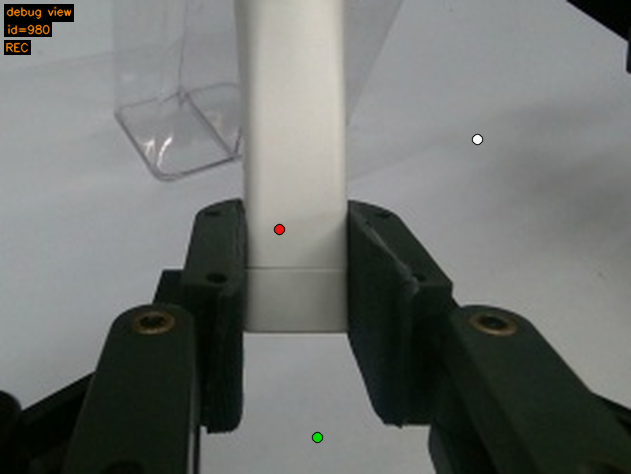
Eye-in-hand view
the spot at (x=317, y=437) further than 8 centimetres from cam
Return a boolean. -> true
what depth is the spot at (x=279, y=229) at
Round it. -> about 9 centimetres
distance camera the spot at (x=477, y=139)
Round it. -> about 34 centimetres
